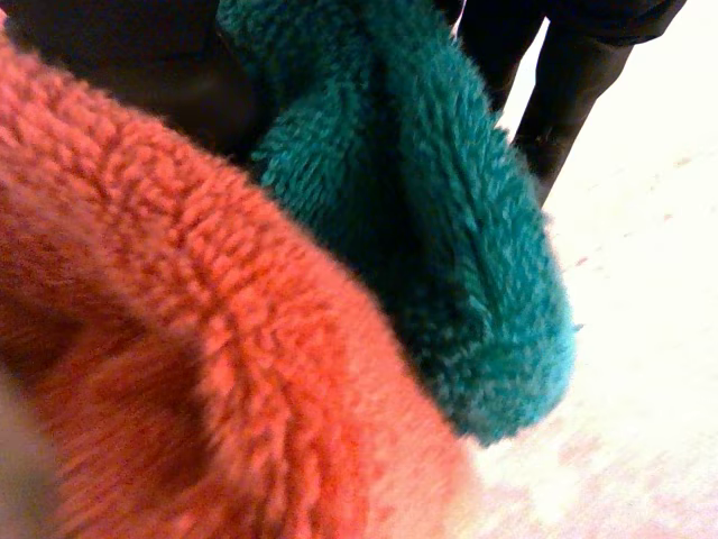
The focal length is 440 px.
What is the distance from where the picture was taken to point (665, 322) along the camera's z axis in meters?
0.499

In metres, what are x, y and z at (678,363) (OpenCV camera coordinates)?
(0.363, 0.109, 0.492)

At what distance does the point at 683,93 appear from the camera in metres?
0.537

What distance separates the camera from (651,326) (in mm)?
501

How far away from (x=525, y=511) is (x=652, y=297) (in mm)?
283

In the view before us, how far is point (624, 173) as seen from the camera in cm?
53.0

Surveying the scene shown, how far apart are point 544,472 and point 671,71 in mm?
508

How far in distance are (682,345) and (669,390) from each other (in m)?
0.053

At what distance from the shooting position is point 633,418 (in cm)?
48.9

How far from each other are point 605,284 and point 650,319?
0.062 metres

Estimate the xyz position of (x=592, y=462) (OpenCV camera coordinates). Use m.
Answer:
(0.264, 0.218, 0.486)

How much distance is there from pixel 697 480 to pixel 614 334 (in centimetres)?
17.1

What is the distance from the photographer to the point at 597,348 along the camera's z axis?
503 millimetres

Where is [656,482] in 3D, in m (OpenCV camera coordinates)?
(0.328, 0.236, 0.477)

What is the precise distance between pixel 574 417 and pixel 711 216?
0.935ft

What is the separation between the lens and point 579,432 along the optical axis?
492 mm

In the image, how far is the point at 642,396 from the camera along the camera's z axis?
0.491 metres

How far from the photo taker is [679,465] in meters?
0.477
